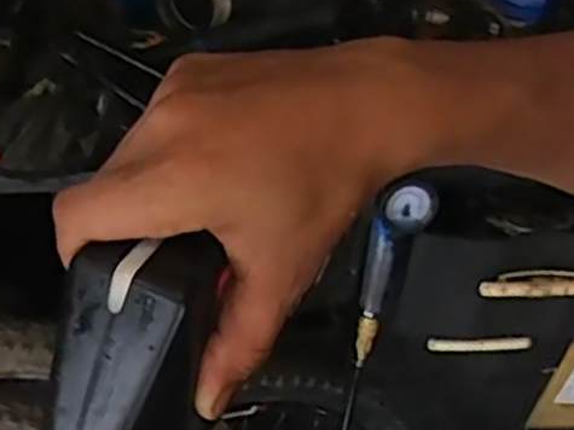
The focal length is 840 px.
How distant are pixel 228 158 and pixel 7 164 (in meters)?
0.589

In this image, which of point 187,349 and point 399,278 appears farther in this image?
point 399,278

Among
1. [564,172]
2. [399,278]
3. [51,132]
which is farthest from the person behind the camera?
[399,278]

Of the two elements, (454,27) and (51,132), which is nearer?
(51,132)

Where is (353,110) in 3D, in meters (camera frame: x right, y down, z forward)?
(0.025, -0.039, 0.316)

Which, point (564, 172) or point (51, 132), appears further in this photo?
point (51, 132)

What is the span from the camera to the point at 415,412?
129.2 centimetres

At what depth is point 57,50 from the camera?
0.922 metres

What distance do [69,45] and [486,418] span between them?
2.907 feet

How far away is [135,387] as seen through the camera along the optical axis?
29.7 centimetres

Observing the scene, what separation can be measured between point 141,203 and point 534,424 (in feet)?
4.305

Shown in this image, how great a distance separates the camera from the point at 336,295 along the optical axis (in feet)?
3.535

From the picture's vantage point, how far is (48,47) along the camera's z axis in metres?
0.921

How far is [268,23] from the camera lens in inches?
40.87

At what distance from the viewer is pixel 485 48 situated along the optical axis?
0.355 m

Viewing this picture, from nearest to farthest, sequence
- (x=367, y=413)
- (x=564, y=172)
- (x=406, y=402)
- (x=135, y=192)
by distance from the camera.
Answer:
(x=135, y=192) < (x=564, y=172) < (x=367, y=413) < (x=406, y=402)

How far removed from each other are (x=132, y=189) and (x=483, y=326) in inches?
33.40

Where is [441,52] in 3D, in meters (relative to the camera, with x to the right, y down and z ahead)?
(0.063, -0.066, 0.346)

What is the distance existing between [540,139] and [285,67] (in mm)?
114

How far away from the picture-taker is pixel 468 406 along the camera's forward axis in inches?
52.07

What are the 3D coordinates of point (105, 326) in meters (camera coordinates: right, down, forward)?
(-0.065, 0.040, 0.298)

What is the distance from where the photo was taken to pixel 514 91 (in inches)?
13.76

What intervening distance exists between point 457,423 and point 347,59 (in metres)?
1.134
